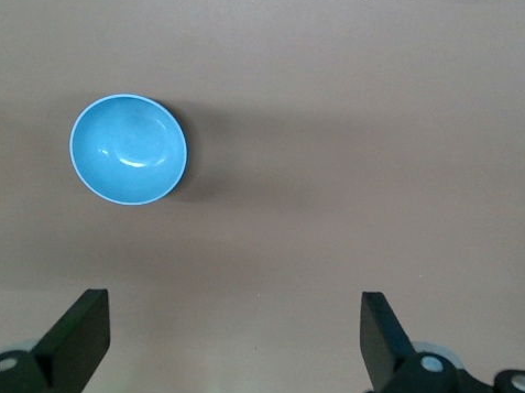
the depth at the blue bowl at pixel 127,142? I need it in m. 0.539 m, roughly.
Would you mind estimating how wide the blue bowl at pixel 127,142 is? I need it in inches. It measures about 5.2 in.
